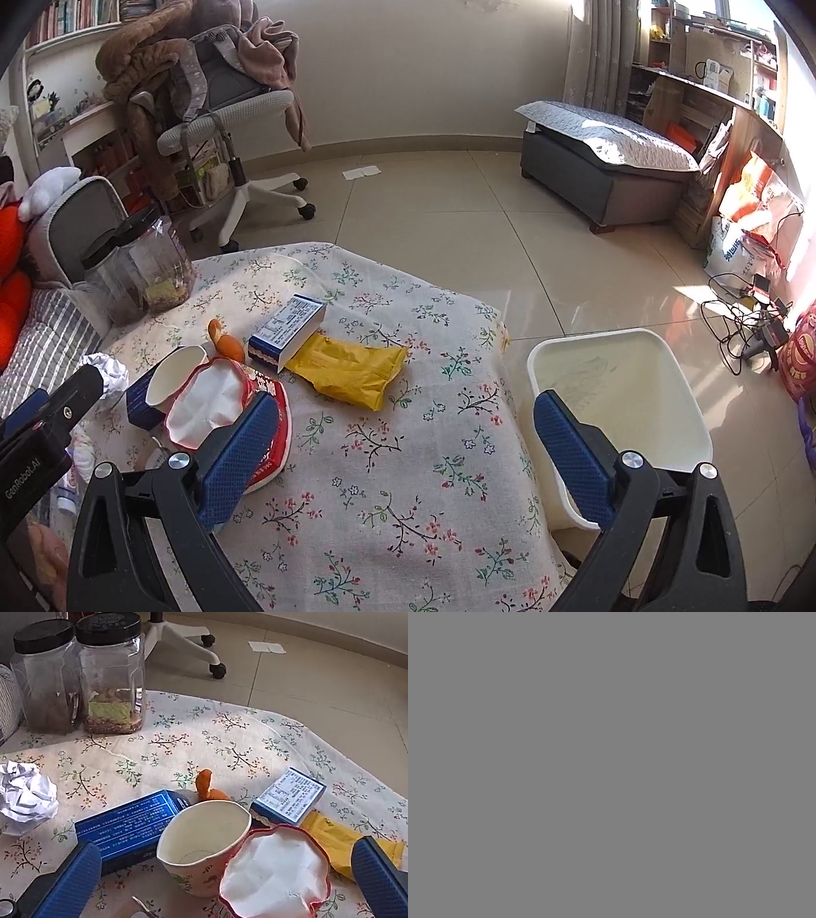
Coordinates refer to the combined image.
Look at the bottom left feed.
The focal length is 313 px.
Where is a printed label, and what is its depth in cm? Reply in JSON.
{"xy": [289, 794], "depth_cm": 36.7}
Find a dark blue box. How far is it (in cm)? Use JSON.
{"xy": [125, 825], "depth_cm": 28.3}
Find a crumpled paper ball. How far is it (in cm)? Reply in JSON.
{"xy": [23, 791], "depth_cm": 28.5}
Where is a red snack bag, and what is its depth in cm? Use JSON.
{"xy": [262, 915], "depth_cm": 18.9}
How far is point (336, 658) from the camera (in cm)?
150.3
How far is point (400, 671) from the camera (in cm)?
156.8
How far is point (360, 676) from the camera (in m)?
1.389
